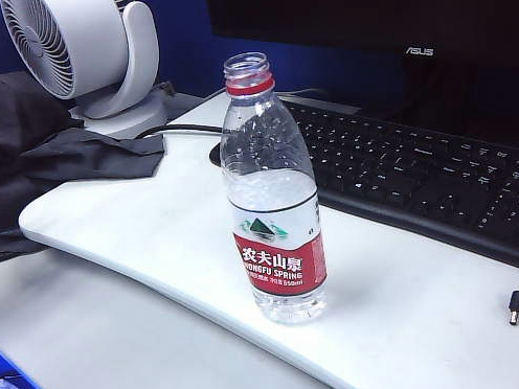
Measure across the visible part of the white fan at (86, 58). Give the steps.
Real span ~ 22.2 cm
Edges: (26, 64), (158, 51)
Span in pixels = sqrt((158 - 26)**2 + (64 - 51)**2) = 133 px
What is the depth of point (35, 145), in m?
0.688
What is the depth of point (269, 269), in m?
0.385
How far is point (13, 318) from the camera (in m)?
0.538
